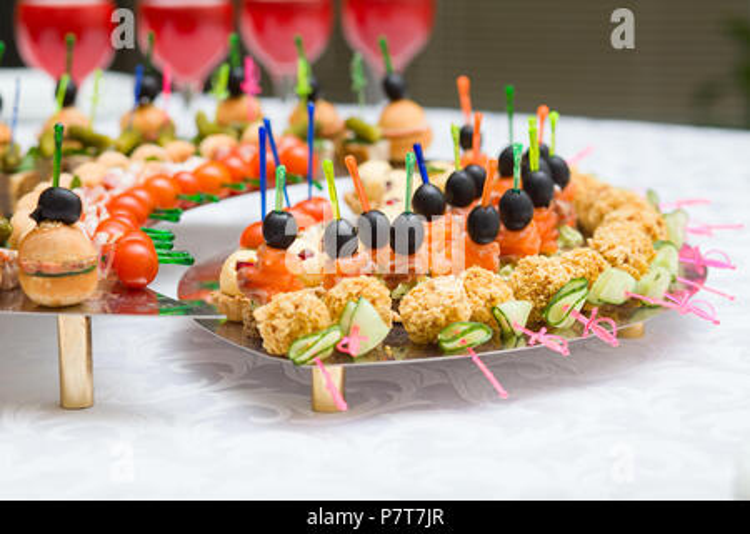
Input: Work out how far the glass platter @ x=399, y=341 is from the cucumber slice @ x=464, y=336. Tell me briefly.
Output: 43 mm
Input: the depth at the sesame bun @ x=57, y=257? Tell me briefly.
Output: About 874 mm from the camera.
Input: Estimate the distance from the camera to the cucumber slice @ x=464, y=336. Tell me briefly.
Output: Maybe 854 mm.
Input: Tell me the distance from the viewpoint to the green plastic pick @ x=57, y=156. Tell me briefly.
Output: Depth: 863 mm.
